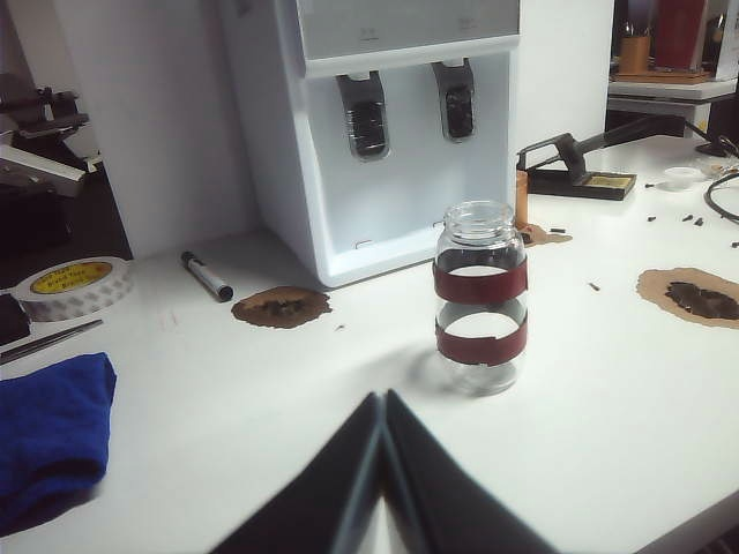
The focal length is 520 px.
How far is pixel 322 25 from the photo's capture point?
1.403ft

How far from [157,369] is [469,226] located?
32.3cm

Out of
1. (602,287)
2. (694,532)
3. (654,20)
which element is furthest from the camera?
(654,20)

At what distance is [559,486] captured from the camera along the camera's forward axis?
12.49 inches

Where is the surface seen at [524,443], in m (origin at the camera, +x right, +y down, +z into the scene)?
(0.096, 0.109, 0.347)

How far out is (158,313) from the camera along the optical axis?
0.587 metres

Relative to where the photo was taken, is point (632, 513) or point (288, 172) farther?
point (288, 172)

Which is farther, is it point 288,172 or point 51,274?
point 51,274

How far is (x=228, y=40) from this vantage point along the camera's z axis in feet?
2.100

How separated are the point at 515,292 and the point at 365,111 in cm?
24.4

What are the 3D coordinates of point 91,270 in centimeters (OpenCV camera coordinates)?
(-37.0, -1.0, 67.8)

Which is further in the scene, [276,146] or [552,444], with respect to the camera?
[276,146]

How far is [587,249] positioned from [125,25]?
59.2 cm

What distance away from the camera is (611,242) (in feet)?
1.921

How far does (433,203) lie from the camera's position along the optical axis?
614 millimetres

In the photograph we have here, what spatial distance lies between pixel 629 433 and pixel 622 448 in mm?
14

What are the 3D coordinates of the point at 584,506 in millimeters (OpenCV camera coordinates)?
(118, 131, 304)

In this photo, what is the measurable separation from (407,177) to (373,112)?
9.9cm

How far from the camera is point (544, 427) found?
357mm

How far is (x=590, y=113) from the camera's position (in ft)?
2.932

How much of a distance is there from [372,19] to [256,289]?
31.2 cm

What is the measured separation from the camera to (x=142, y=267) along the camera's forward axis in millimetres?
711

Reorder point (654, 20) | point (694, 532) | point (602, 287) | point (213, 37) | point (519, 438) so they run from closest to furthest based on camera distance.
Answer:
1. point (694, 532)
2. point (519, 438)
3. point (602, 287)
4. point (213, 37)
5. point (654, 20)
